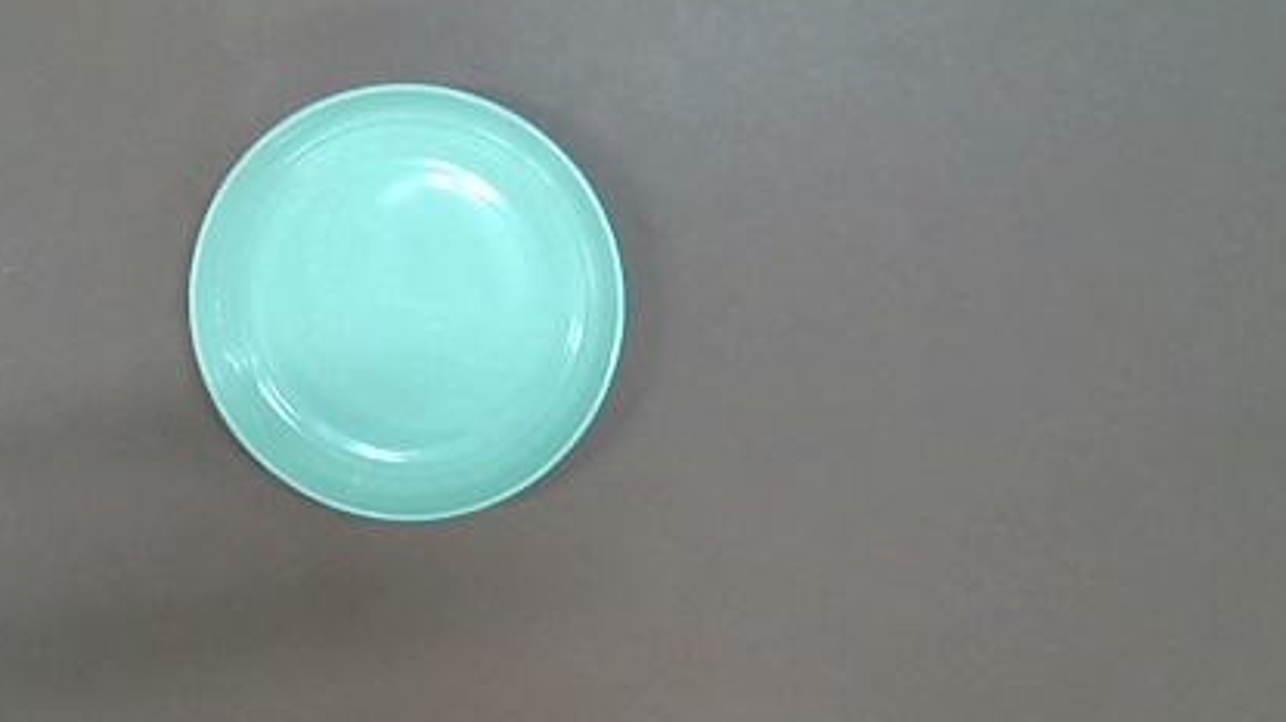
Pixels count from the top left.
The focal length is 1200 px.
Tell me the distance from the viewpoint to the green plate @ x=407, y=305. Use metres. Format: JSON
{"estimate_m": 0.569}
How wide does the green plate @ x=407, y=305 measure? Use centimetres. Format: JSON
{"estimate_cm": 19.9}
